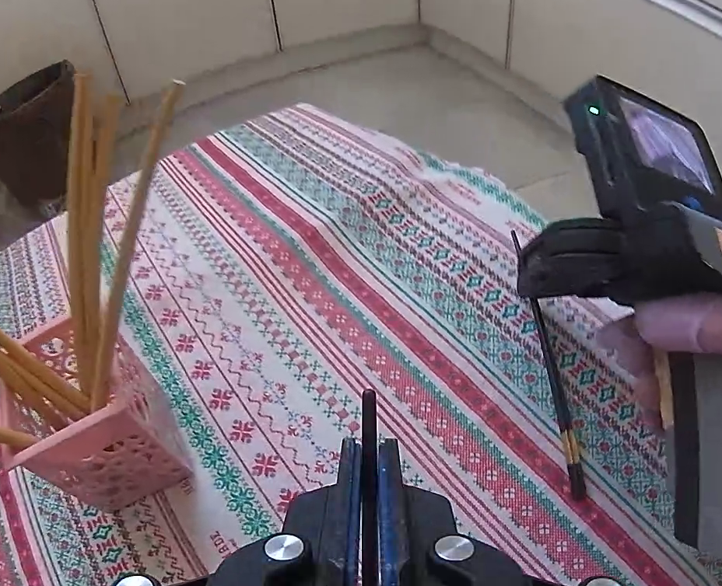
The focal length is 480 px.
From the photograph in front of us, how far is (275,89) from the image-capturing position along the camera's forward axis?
1.15 metres

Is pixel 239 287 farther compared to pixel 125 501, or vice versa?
pixel 239 287

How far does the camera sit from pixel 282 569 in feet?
0.22

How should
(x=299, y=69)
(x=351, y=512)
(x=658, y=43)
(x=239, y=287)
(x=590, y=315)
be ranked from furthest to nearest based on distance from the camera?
1. (x=299, y=69)
2. (x=658, y=43)
3. (x=239, y=287)
4. (x=590, y=315)
5. (x=351, y=512)

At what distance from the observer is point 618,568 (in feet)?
0.68

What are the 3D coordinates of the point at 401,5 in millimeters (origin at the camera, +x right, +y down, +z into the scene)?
(107, -803, 1155)

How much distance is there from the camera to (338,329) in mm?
330

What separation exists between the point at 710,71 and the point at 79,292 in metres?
0.80

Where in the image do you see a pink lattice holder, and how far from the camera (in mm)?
(105, 425), 191 mm

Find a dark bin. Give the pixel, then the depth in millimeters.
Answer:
(27,130), 702 millimeters

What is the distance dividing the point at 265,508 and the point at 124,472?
0.09m

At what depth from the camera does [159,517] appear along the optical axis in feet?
0.82

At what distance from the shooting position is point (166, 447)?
0.24m

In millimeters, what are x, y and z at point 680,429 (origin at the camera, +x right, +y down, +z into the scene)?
(126, 51, 153)

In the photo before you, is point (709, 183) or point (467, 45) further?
point (467, 45)

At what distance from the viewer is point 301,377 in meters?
0.31

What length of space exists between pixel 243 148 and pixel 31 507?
1.292 ft

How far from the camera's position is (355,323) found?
13.09 inches

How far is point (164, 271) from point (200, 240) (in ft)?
0.14
